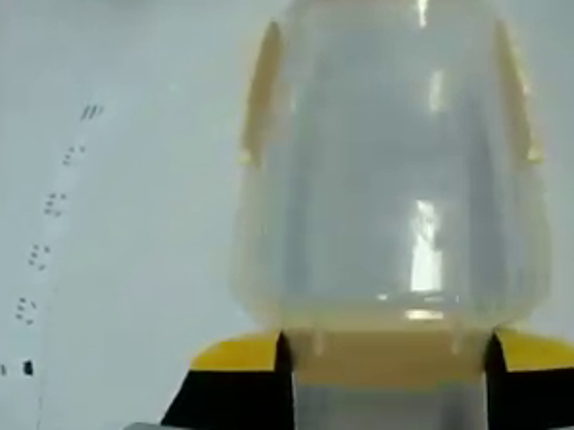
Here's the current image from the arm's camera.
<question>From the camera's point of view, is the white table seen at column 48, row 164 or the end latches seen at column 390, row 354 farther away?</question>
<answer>the white table</answer>
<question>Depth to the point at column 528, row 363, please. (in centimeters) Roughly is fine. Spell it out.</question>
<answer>eight centimetres</answer>
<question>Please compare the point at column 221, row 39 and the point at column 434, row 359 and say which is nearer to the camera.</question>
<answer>the point at column 434, row 359</answer>
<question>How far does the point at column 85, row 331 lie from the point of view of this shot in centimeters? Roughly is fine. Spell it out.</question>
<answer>twenty-three centimetres</answer>
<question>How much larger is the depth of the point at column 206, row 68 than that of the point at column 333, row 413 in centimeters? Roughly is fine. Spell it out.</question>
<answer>twelve centimetres</answer>
